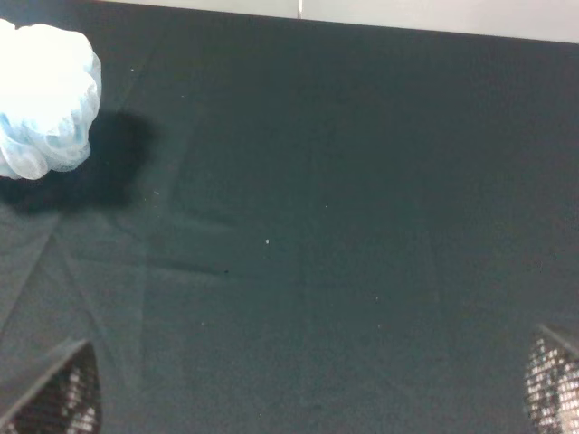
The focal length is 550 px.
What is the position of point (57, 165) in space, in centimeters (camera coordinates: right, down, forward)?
(-19.1, -4.3, 45.4)

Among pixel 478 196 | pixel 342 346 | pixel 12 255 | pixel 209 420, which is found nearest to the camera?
pixel 209 420

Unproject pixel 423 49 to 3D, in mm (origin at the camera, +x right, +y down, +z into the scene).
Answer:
(147, -188, 617)

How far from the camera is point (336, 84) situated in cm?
57.5

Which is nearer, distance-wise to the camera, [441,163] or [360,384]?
[360,384]

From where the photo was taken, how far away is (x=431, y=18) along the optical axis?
0.632 m

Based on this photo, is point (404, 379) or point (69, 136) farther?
point (69, 136)

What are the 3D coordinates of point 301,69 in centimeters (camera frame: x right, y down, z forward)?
(1.1, -15.9, 59.1)

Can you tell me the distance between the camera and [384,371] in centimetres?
37.5

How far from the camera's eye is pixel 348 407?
359 millimetres

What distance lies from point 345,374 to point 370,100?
29.5 cm

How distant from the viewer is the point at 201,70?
0.585 meters

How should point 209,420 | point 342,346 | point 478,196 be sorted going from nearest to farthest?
point 209,420 → point 342,346 → point 478,196

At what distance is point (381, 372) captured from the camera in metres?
0.375

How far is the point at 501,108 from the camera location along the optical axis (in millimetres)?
555

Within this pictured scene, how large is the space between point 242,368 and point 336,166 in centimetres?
20.7

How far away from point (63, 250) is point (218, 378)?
0.166 metres

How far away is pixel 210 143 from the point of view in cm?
51.5

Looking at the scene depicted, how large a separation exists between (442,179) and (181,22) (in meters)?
0.358

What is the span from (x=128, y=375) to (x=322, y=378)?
0.129 m

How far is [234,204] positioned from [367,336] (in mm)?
159

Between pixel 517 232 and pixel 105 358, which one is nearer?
pixel 105 358

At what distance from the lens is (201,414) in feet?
1.162
